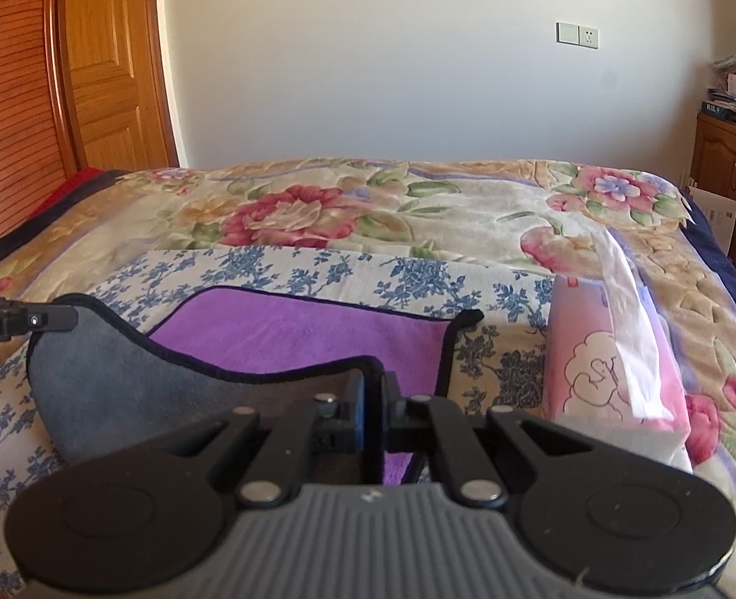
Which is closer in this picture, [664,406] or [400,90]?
[664,406]

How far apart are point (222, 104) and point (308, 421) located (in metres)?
1.704

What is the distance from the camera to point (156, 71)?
1.268 m

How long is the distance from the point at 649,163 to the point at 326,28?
1306 mm

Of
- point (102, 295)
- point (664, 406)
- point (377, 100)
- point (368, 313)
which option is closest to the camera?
point (664, 406)

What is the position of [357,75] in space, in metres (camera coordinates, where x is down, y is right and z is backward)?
(-0.822, -0.039, -1.207)

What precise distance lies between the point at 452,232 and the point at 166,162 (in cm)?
157.4

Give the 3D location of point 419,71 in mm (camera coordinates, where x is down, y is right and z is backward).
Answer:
(-804, 179, -1142)

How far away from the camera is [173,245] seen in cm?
47.7

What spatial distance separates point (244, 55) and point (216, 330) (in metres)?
1.456

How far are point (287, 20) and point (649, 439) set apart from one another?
158.0 cm

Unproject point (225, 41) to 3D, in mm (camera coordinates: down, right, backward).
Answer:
(-1084, -607, -1222)

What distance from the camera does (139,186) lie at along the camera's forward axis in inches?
28.21

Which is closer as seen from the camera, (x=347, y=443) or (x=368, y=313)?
(x=347, y=443)

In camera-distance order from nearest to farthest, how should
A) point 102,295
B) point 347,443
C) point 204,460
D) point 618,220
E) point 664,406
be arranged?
1. point 204,460
2. point 347,443
3. point 664,406
4. point 102,295
5. point 618,220

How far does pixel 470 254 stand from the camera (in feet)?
1.370

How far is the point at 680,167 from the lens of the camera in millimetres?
981

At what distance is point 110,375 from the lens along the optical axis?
0.169 meters

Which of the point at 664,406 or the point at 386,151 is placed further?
the point at 386,151

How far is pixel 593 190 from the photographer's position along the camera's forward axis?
55.0cm

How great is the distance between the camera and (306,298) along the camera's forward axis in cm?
33.0

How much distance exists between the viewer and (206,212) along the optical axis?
61.2 cm

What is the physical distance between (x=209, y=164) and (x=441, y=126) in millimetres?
1086
